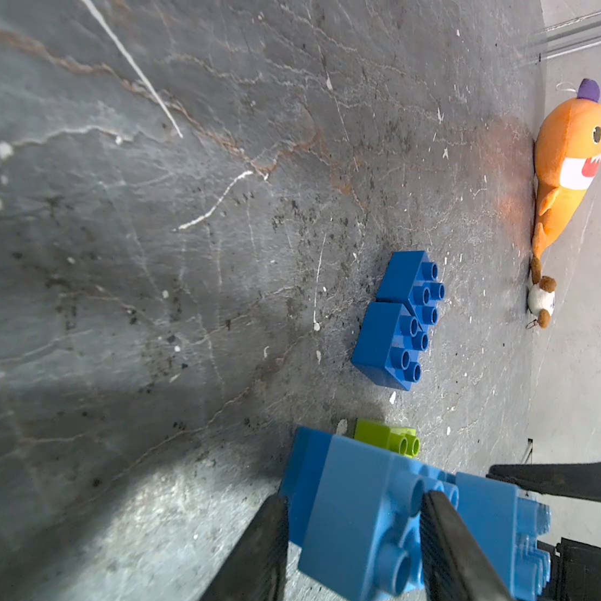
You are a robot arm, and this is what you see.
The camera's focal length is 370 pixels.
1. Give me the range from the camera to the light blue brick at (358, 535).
0.088 metres
